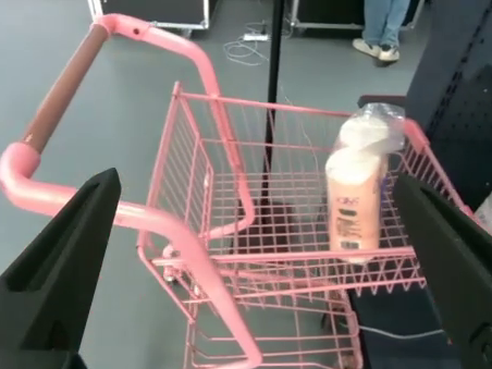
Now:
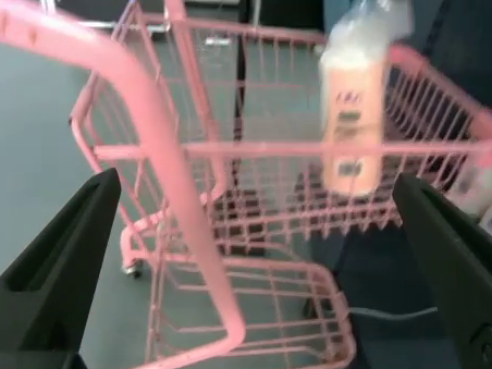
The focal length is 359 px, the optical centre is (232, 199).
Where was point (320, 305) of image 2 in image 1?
[335, 321]
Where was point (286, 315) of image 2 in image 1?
[305, 328]
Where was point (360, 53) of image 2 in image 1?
[356, 170]
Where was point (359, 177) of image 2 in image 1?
[357, 251]
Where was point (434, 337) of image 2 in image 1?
[438, 357]
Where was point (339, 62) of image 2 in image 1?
[338, 177]
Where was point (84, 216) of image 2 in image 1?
on the gripper
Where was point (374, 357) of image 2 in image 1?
out of view
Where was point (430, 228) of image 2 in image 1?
on the gripper
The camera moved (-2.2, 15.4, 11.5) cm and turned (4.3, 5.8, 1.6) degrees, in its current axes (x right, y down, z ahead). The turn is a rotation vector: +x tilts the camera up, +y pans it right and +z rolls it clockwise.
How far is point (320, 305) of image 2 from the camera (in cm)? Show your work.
In image 1: (335, 321)
Lens distortion: small
Corrected for the turn = (335, 321) rotated by (-4.3, -5.8, -1.6) degrees = (303, 346)
Shift in y = 346 − 305 = 41 px
Pixels from centre = 346 − 199 = 147 px
Depth = (focal length × move down − pixels from centre × move ahead) / shift = (359 × 15.4 − 147 × 11.5) / 41 = (5528.6 − 1690.5) / 41 = 3838.1 / 41 = 93.6 cm
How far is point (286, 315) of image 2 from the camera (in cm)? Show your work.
In image 1: (305, 328)
Lens distortion: small
Corrected for the turn = (305, 328) rotated by (-4.3, -5.8, -1.6) degrees = (273, 355)
Shift in y = 355 − 315 = 40 px
Pixels from centre = 355 − 199 = 156 px
Depth = (focal length × move down − pixels from centre × move ahead) / shift = (359 × 15.4 − 156 × 11.5) / 40 = (5528.6 − 1794) / 40 = 3734.6 / 40 = 93.4 cm
